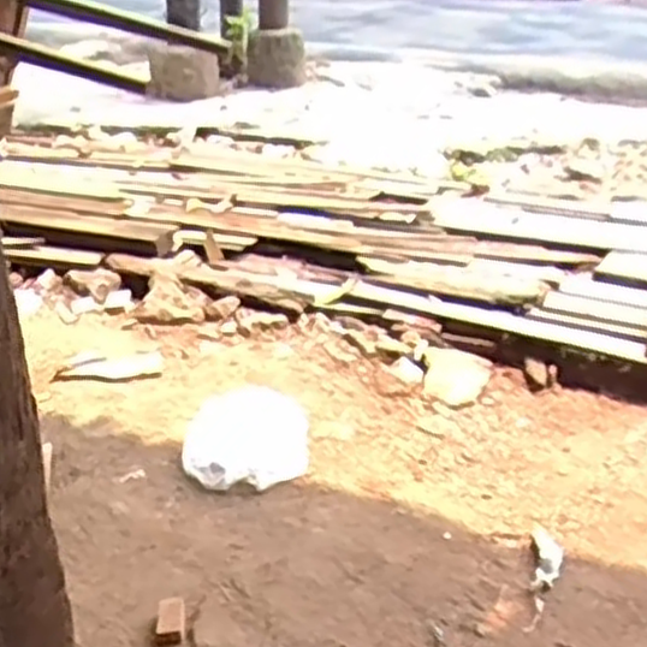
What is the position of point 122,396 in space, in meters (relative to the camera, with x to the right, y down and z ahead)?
(-0.368, 0.133, 1.597)

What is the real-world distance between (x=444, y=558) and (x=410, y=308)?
742 millimetres

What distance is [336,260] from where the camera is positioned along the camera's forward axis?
2.084 metres

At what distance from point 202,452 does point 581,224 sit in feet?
4.406

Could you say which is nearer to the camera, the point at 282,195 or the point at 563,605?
the point at 563,605

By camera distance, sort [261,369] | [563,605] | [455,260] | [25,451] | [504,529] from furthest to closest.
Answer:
1. [455,260]
2. [261,369]
3. [504,529]
4. [563,605]
5. [25,451]

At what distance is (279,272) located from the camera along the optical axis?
2.037 m

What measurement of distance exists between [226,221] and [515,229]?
756 mm

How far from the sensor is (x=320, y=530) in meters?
1.233

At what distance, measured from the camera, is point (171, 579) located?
45.67 inches

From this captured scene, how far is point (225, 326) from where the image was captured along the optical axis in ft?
5.979

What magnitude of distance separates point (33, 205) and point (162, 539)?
1.445 meters

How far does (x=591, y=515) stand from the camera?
1.305 metres

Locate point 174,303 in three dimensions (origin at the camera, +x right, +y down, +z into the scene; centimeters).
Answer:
(-31.6, -4.2, 186.9)

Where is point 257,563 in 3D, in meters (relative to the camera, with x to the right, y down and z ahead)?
(-0.089, 0.324, 1.179)

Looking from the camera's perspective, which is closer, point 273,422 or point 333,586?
point 333,586

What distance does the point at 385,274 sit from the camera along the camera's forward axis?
2020 millimetres

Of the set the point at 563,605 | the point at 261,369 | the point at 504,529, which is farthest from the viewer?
the point at 261,369

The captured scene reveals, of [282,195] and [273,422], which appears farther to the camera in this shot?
[282,195]

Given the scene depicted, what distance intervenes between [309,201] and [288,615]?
5.131 ft

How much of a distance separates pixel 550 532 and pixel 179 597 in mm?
536

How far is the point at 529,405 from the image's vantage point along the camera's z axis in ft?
5.361

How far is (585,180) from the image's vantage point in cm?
276.9
